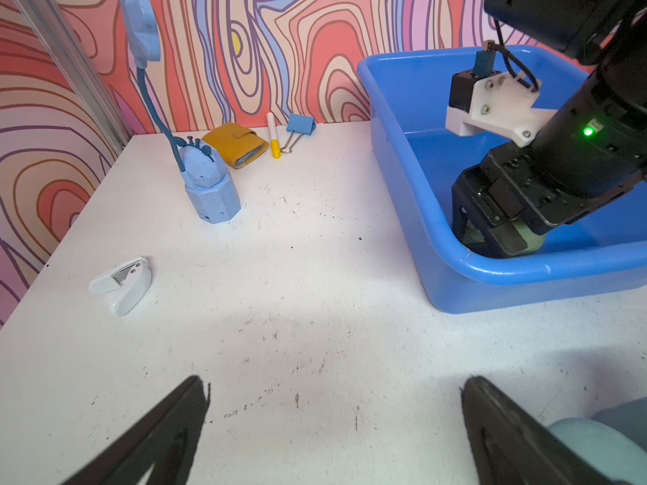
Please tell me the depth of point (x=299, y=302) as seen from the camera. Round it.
about 31 centimetres
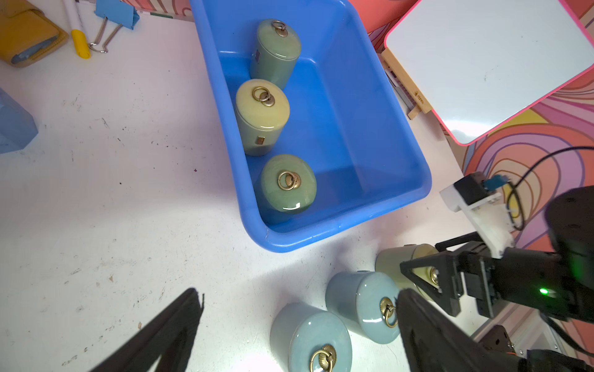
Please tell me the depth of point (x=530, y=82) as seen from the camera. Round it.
about 47 centimetres
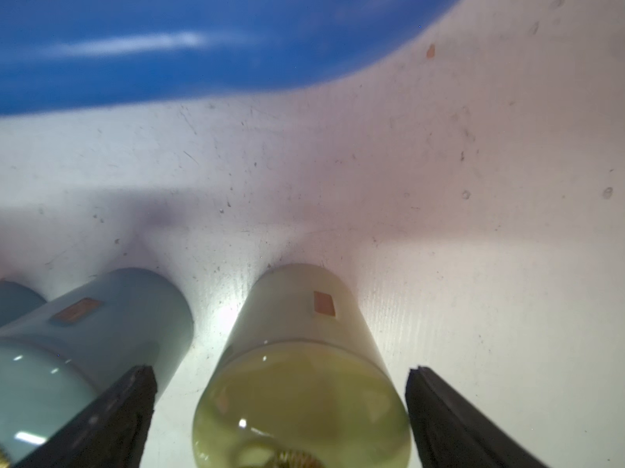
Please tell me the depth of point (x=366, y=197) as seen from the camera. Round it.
about 17 centimetres
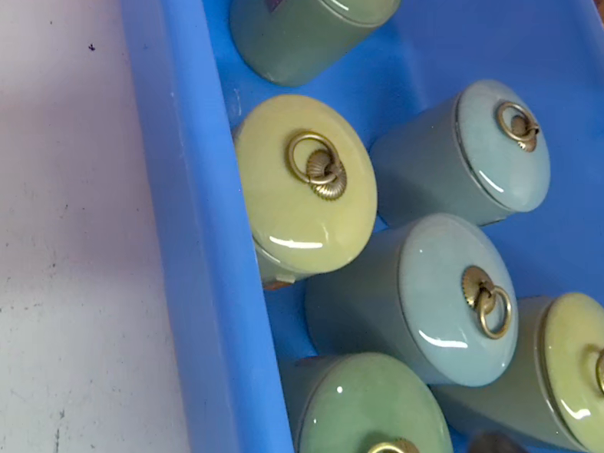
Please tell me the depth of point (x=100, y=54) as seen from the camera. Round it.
about 28 centimetres
